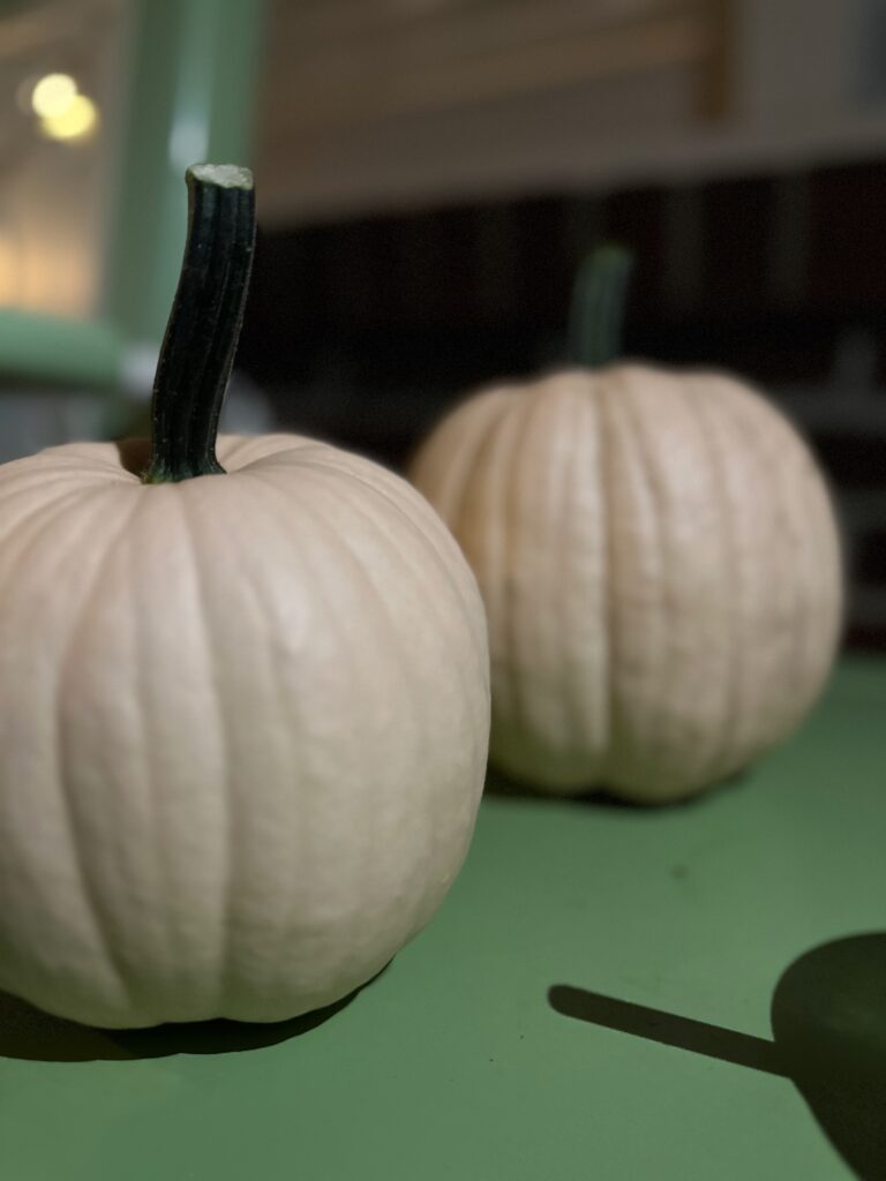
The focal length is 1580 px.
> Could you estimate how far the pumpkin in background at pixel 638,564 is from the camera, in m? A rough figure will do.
0.34 m
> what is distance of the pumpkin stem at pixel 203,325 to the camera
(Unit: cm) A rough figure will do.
27 cm
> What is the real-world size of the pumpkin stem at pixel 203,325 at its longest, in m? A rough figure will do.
0.05 m
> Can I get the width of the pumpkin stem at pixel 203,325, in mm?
12 mm
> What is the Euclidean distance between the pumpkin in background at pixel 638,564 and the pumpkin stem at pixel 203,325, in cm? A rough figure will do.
12 cm
